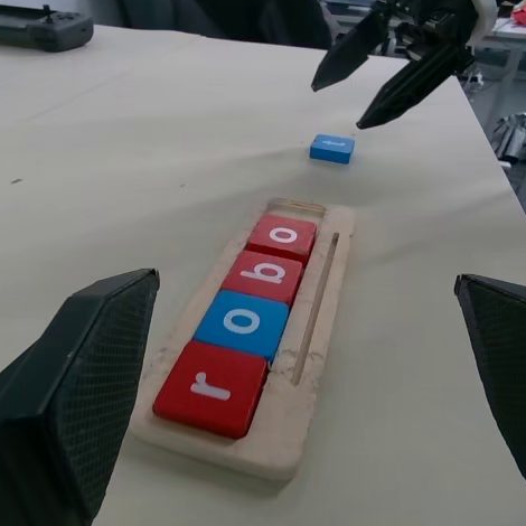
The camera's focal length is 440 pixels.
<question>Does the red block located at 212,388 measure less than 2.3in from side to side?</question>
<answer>Yes.</answer>
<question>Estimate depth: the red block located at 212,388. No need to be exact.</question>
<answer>6in.</answer>
